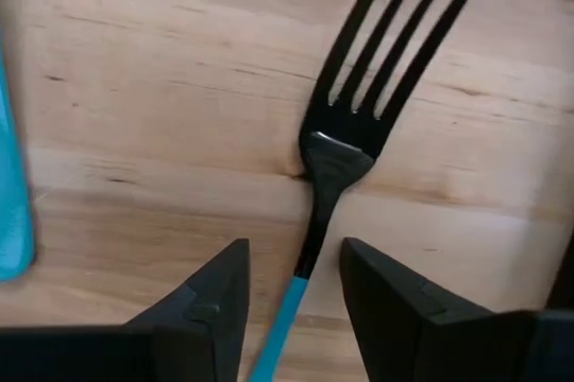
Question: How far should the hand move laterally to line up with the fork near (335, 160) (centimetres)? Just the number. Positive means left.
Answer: -1.2

